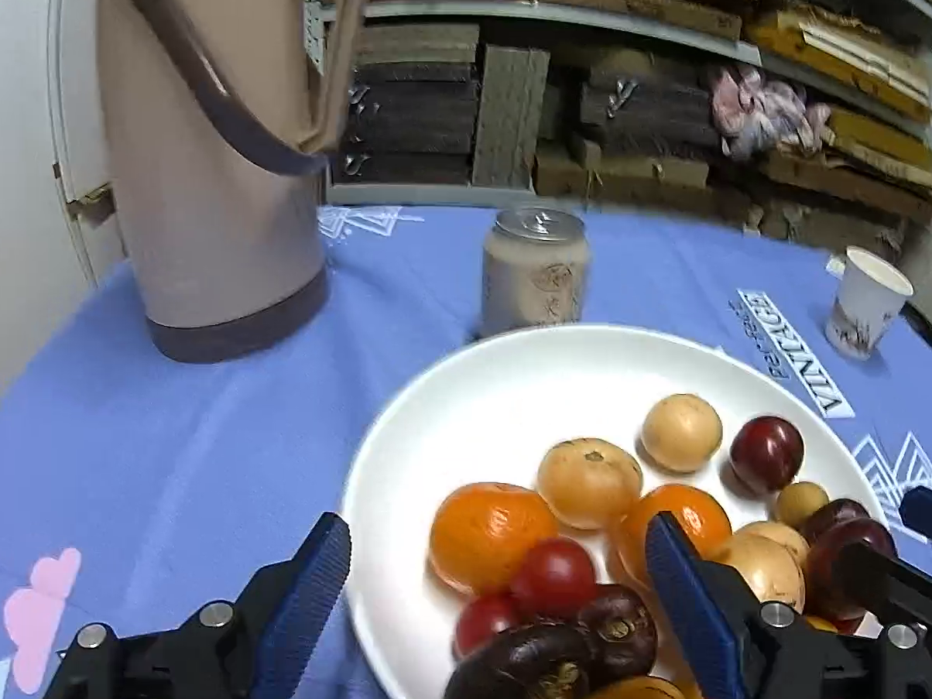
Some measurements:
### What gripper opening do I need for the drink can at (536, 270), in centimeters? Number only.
6.0

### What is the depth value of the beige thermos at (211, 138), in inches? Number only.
7.9

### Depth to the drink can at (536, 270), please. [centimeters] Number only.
25.3

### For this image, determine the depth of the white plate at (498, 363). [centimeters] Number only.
25.5

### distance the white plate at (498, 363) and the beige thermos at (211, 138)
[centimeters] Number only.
20.9

